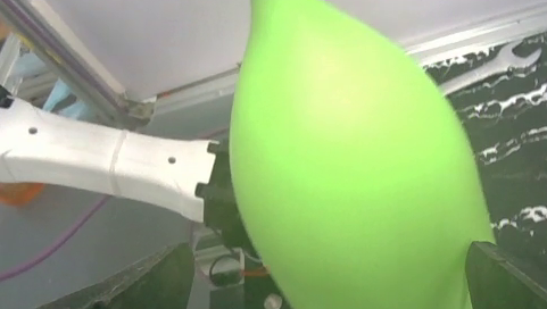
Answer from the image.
The range from the camera to the point at [527, 209] is 47cm.
Out of the point at [218, 223] and the point at [192, 17], the one further from the camera is the point at [192, 17].
Of the pair the point at [500, 197] and the point at [420, 94], the one farther out is the point at [500, 197].
The camera is separated from the point at [71, 134] by 46cm.
The range from the camera to the point at [233, 245] is 49cm.
The distance of the point at [500, 197] from the point at [71, 134] is about 42cm.
The distance separating the point at [527, 209] and the point at [192, 17] is roughly 50cm.
The real-world distance between the point at [218, 223] and the point at [420, 94] is approximately 36cm.
